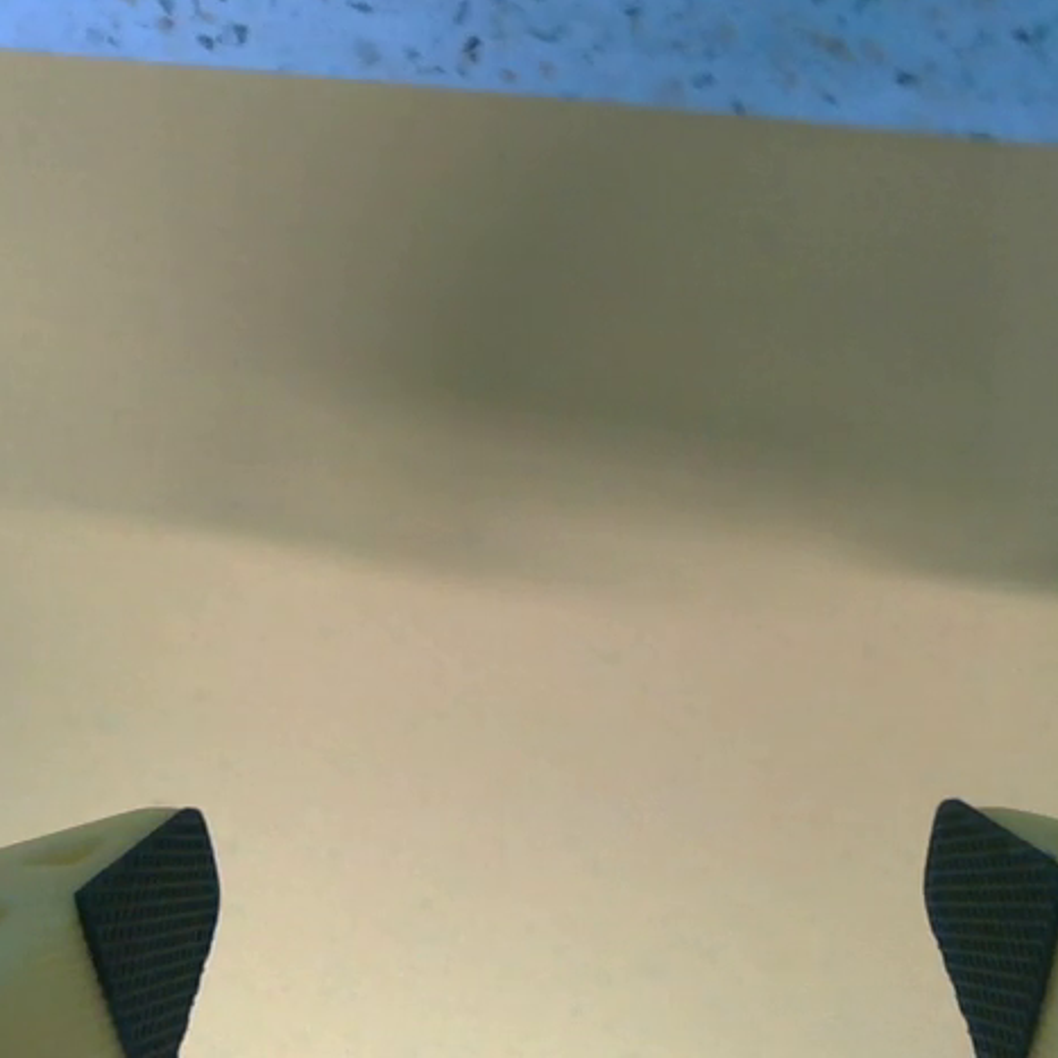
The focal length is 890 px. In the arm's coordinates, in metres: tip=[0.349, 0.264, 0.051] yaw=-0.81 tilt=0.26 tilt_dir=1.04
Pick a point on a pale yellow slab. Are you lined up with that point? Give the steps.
Pale yellow slab: pixel (560, 513)
Going straight down, the gripper lands at: (592, 698)
Gap right in the image: about -0.004 m
Gap up in the image: about 0.029 m
Image right, in the arm's axes = (cos(yaw), sin(yaw)) = (cos(-0.81), sin(-0.81)) = (0.689, -0.724)
Image up, in the arm's axes = (-sin(yaw), cos(yaw)) = (0.724, 0.689)
Move = gap right * image right + gap up * image up = -0.004 * (0.689, -0.724) + 0.029 * (0.724, 0.689) = (0.018, 0.023) m
New position = tip + move = (0.349, 0.264) + (0.018, 0.023) = (0.367, 0.287) m
Distance to move = sqrt(0.018^2 + 0.023^2) = 0.029 m
Lined up (within 0.02 m)? 0.029 >= 0.02, so no
